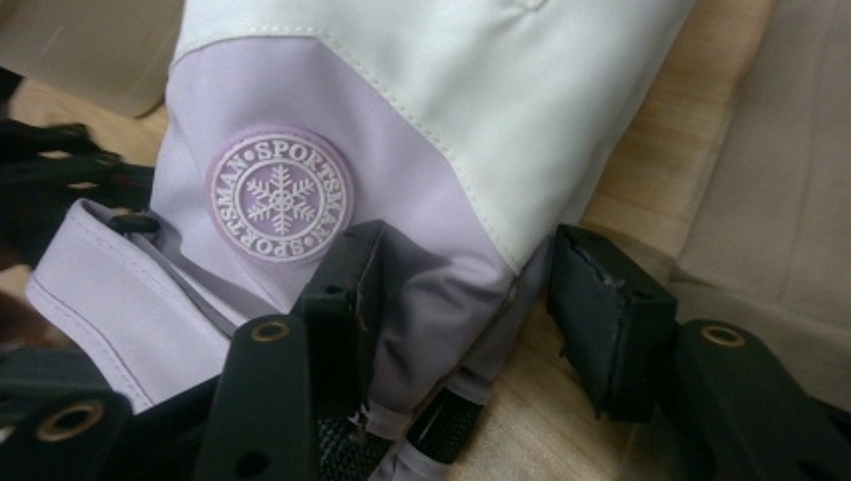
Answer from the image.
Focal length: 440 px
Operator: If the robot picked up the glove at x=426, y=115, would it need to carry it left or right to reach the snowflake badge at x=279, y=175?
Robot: left
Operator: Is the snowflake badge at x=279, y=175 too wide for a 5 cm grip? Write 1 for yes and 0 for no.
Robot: 0
